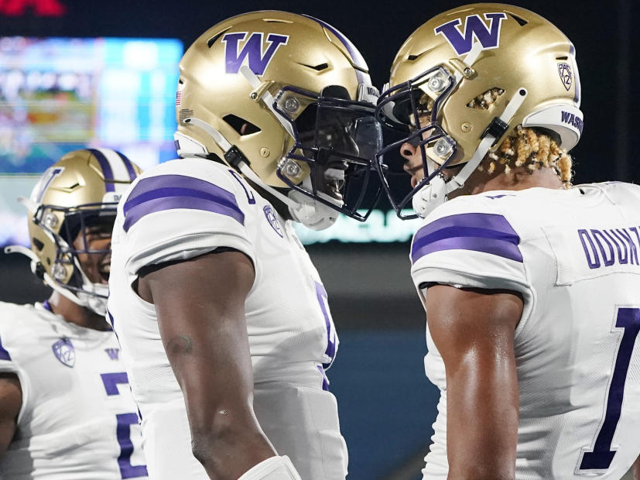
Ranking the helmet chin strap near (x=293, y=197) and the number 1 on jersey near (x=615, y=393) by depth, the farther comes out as the helmet chin strap.
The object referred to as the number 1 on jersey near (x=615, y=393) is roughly 23 cm long.
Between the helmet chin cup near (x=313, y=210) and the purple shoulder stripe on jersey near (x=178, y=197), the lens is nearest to the purple shoulder stripe on jersey.
